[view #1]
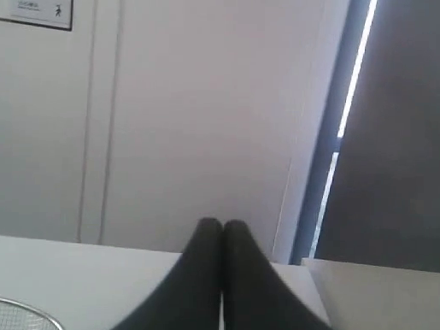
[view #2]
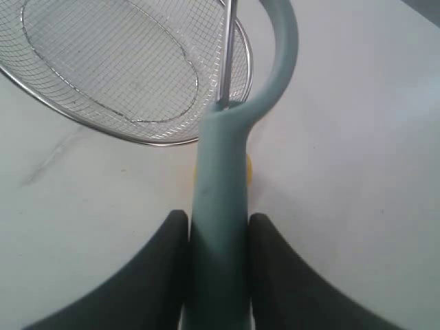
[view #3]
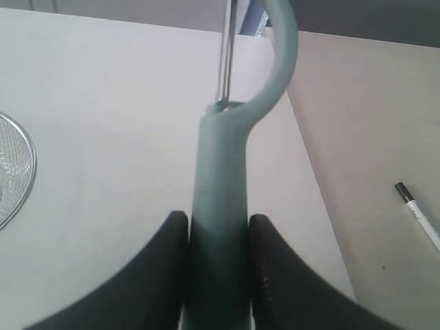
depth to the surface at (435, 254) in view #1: 4ft
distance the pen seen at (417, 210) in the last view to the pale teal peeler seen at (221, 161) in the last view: 2ft
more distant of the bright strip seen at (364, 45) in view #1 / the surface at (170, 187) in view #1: the surface at (170, 187) in view #1
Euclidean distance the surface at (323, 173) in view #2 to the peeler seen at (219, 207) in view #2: 1ft
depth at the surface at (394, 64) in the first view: 4ft
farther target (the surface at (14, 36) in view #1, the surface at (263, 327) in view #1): the surface at (14, 36) in view #1
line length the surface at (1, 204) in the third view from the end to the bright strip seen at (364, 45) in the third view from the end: 4ft
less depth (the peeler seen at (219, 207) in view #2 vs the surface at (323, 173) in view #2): the peeler seen at (219, 207) in view #2
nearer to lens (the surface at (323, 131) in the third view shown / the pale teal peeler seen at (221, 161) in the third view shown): the pale teal peeler seen at (221, 161) in the third view shown
